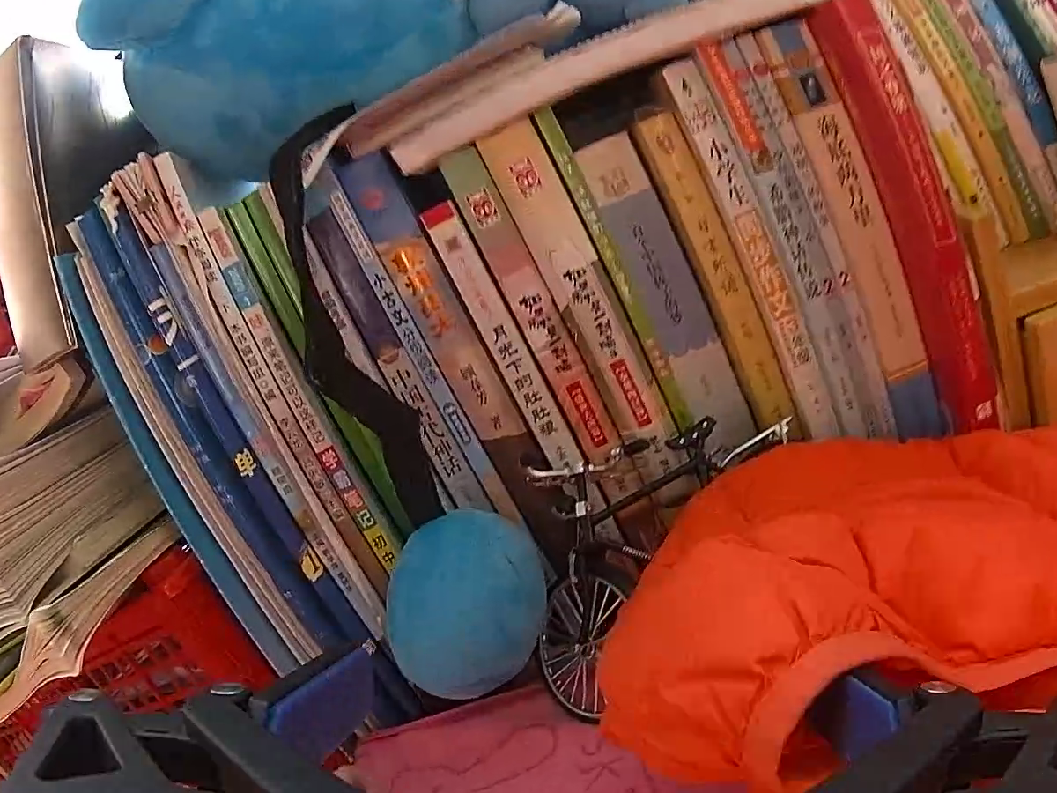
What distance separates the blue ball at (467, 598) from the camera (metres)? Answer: 0.243 metres.
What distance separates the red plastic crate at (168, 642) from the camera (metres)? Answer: 0.260 metres.
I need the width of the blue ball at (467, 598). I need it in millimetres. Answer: 63 millimetres.
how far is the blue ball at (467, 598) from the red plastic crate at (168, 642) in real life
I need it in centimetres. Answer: 15.7 centimetres.
